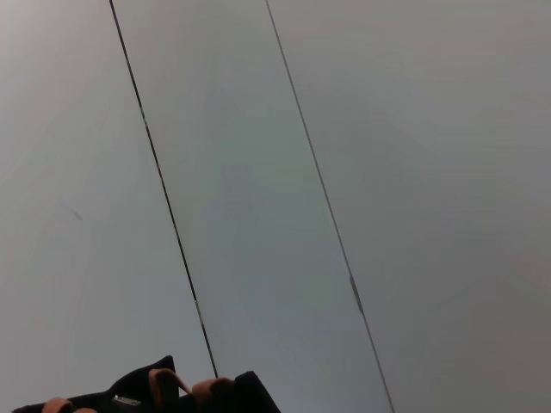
Taking depth into account, what's the distance between pixel [413, 243] and pixel [16, 36] (centimetres)?
I'd say 72.6 centimetres.
Quick check: how far is pixel [211, 217] from pixel [220, 208] (centimetres)?
About 3.1 centimetres, straight-line.
What is the distance between the camera and pixel [16, 36] (centimetres)?
That's 87.1 centimetres.
Between pixel [406, 111] and pixel [428, 244], how far is it (centimetres)?
It's about 15.1 centimetres.
Find the distance between pixel [428, 244] and the camera. Answer in centimetres.
Roughly 58.6 centimetres from the viewpoint.
Looking at this photo, what's the depth of pixel [211, 217] (centimetres)?
Estimated at 86.5 centimetres.
Depth of pixel [464, 360] from the viewer (centimetres)?
It's 57.8 centimetres away.
Tell me the distance from the viewpoint to pixel [406, 111]. Answer in centimetres.
Roughly 58.0 centimetres.
